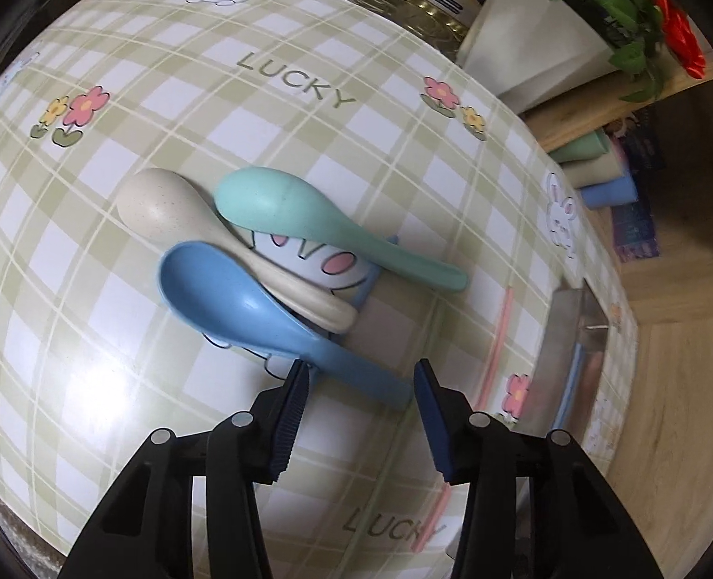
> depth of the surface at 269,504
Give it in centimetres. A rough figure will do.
around 12 centimetres
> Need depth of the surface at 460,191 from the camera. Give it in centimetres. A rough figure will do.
around 20 centimetres
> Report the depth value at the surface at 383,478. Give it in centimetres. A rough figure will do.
around 15 centimetres
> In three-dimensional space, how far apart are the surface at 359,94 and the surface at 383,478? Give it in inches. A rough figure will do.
around 11 inches
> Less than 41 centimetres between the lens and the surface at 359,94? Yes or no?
yes
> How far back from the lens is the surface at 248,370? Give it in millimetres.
around 132 millimetres
